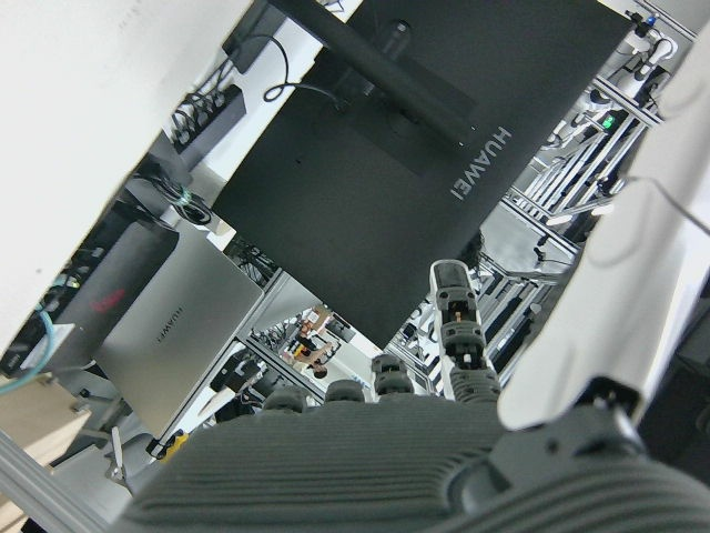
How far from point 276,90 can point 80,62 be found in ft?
1.74

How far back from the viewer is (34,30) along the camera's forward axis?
1.107ft

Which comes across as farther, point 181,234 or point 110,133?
point 181,234

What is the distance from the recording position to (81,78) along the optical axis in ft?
1.30

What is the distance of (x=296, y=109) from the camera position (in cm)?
70.8

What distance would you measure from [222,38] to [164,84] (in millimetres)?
81

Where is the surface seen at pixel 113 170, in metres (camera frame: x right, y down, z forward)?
(-0.240, -0.099, 0.508)

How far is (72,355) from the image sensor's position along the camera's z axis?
2.529 ft

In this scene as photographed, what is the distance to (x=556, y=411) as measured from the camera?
0.08 m

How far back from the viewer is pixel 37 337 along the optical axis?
654 mm

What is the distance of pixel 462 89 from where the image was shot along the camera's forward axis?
67.2 centimetres

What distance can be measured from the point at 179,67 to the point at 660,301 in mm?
508

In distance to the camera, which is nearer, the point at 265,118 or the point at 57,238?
the point at 57,238

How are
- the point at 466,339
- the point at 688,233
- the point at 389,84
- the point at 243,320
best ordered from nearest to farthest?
the point at 688,233 < the point at 466,339 < the point at 389,84 < the point at 243,320

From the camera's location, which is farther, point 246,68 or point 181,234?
point 181,234

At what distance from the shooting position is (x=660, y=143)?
0.261ft

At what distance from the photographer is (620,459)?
2.69 inches

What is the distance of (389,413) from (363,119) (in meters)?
0.63

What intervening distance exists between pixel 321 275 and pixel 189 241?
30.1cm

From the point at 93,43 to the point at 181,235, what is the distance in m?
0.50

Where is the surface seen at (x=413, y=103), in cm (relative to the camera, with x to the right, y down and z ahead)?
(6.6, -19.5, 60.2)

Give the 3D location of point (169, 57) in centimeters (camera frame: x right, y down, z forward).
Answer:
(-17.2, -19.5, 47.0)

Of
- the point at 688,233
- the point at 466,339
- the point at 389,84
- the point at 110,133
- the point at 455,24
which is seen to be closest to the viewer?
the point at 688,233
